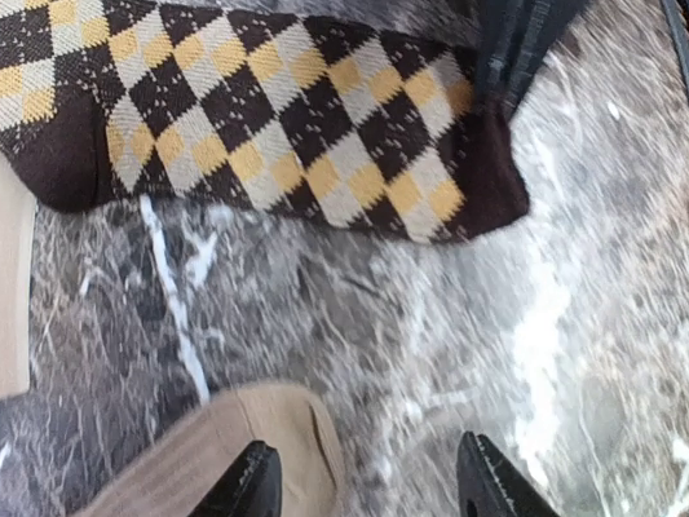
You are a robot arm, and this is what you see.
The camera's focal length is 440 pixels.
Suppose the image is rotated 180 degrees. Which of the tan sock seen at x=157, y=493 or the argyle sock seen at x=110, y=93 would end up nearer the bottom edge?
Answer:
The argyle sock
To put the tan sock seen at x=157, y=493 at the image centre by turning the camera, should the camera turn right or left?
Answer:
Left
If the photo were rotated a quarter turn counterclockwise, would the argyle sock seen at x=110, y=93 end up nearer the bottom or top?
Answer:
Bottom
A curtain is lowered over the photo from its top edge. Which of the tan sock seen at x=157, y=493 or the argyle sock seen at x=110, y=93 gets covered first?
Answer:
The argyle sock
